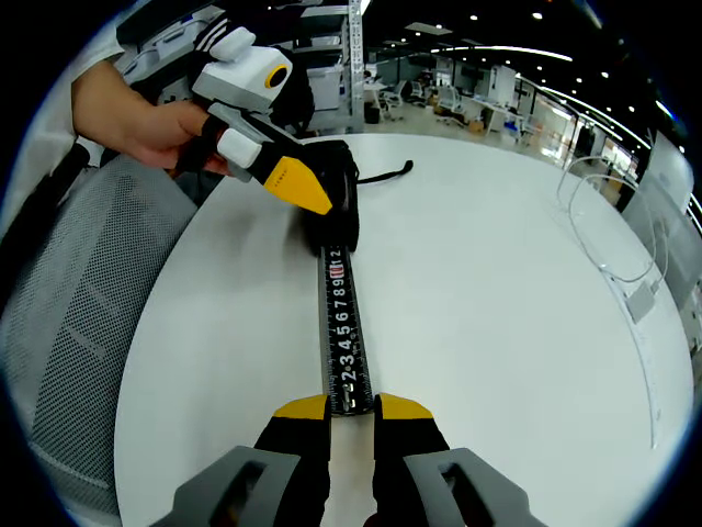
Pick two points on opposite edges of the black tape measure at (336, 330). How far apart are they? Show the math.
Actual span ≈ 2.3 cm
Edges: (322, 333), (359, 327)
Span in the image = sqrt((359 - 322)^2 + (333 - 327)^2) = 37 px
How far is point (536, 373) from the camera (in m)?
0.126
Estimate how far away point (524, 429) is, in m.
0.101
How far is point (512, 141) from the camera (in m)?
3.006
